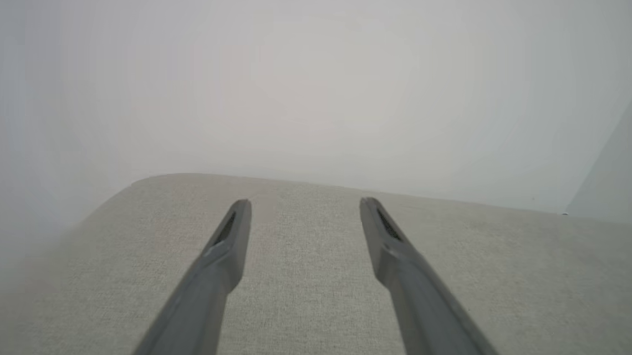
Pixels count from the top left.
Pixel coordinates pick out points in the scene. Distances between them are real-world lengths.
A straight line from the spot at pixel column 7, row 29 to the spot at pixel column 53, row 99 would be 15 centimeters long.
The spot at pixel column 278, row 210 lies at a distance from the spot at pixel column 282, row 128 of about 26 centimeters.
The distance from the camera to the spot at pixel column 278, row 210 is 40 centimeters.
The distance between the lens and the spot at pixel column 419, row 149 is 65 centimeters.
